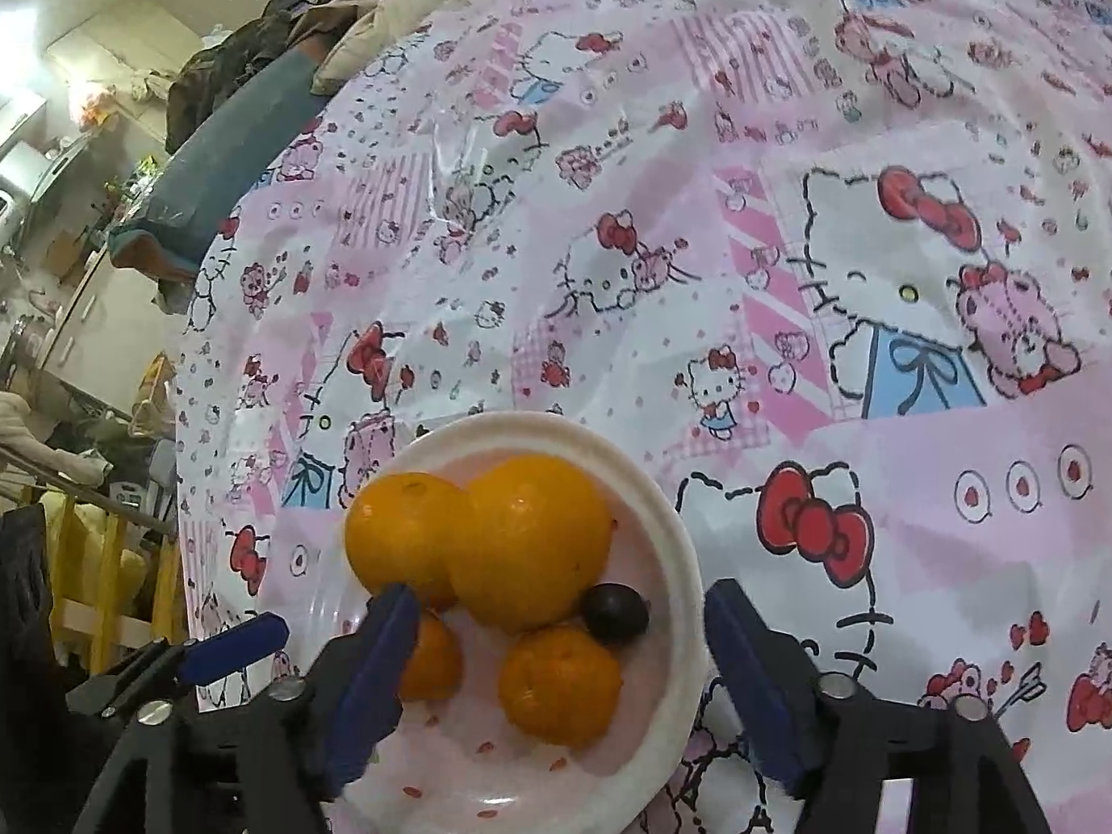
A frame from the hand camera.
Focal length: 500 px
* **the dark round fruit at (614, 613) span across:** 0.022 m
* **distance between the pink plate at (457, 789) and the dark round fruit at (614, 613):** 0.109 m
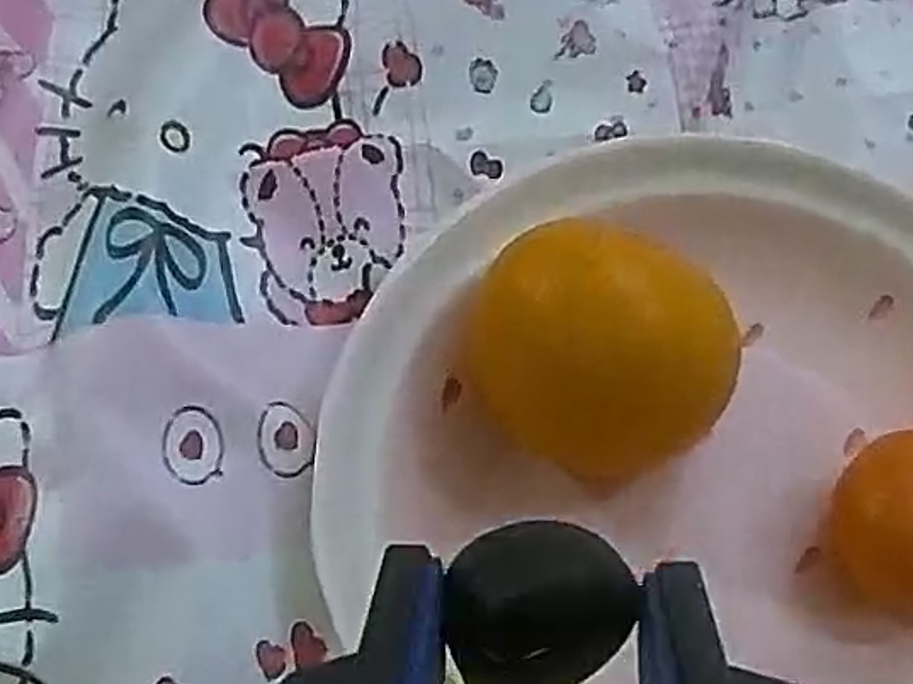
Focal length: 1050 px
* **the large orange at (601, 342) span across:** 0.061 m
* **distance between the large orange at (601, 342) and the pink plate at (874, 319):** 0.098 m
